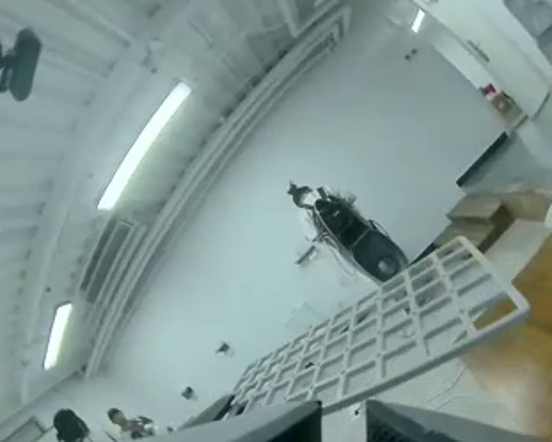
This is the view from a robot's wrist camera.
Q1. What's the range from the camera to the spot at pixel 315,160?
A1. approximately 3.119 m

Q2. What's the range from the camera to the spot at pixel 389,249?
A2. approximately 1.873 m

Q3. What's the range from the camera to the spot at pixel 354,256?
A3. approximately 1.973 m

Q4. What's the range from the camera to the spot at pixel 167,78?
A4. approximately 2.293 m

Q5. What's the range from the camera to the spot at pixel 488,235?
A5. approximately 1.700 m

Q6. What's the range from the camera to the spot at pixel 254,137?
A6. approximately 3.313 m

